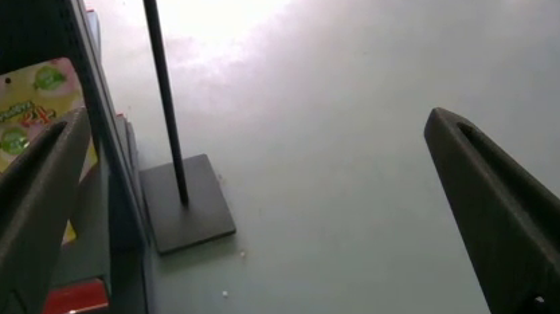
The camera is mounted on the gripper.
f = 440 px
the surface at (198, 171) depth (from camera) ... 1.28 meters
sensor-to-surface at (138, 189) distance ... 1.11 meters
farther one between the surface at (383, 183) and the surface at (539, 231) ... The surface at (383, 183)
Euclidean distance the surface at (539, 231) to the surface at (138, 189) ... 1.10 meters
